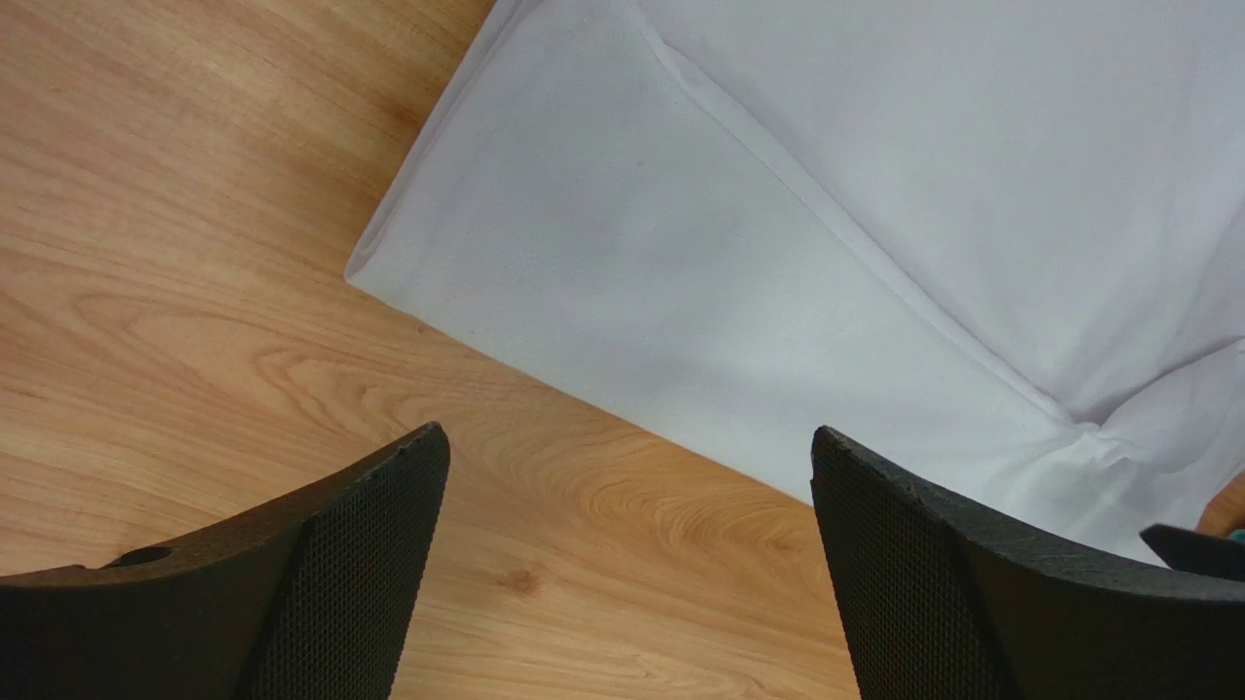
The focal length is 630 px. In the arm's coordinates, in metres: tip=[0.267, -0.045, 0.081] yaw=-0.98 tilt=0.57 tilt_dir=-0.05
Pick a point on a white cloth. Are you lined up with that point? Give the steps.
White cloth: at (862, 217)
Where the gripper would land: (550, 325)
Offset right in the picture ≈ 0.123 m
Offset up in the picture ≈ 0.029 m
Picture right, in the arm's axes = (cos(yaw), sin(yaw)) = (cos(-0.98), sin(-0.98)) = (0.557, -0.830)
Picture up, in the arm's axes = (-sin(yaw), cos(yaw)) = (0.830, 0.557)
Move = offset right * picture right + offset up * picture up = 0.123 * (0.557, -0.830) + 0.029 * (0.830, 0.557) = (0.093, -0.086) m
Goal = tip + move = (0.267, -0.045) + (0.093, -0.086) = (0.360, -0.131) m
Distance to move = sqrt(0.093^2 + (-0.086)^2) = 0.127 m
Lined up (within 0.02 m)? 0.127 >= 0.02, so no
